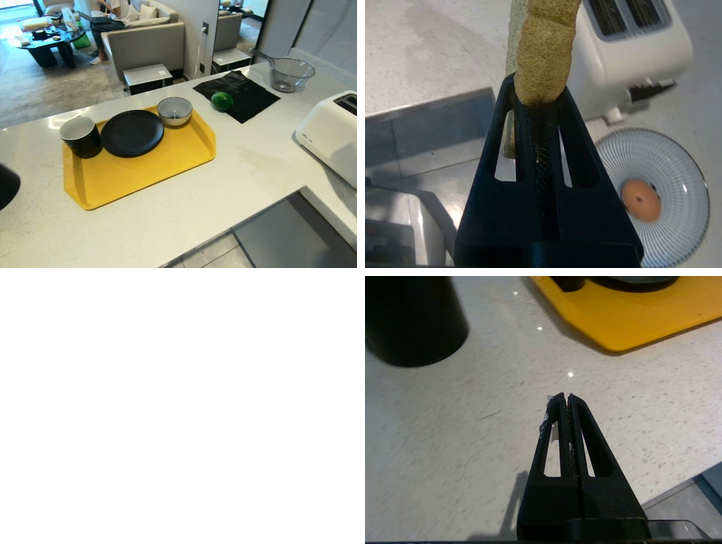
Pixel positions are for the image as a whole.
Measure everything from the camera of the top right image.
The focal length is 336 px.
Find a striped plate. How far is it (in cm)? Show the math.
Pixel: (681, 161)
Edges: (636, 127), (687, 258)
Apparent span = √((687 − 636)² + (258 − 127)²) = 141 px
Physical span ≈ 18.0 cm
Depth = focal length × physical span / apparent span = 336 × 18.0 / 141 = 42.9 cm
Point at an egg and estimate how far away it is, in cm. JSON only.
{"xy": [640, 200], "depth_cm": 42.7}
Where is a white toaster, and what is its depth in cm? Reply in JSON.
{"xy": [628, 31], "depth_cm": 36.6}
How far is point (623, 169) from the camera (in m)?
0.48
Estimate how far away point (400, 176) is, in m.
1.27
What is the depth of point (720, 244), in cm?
46.3
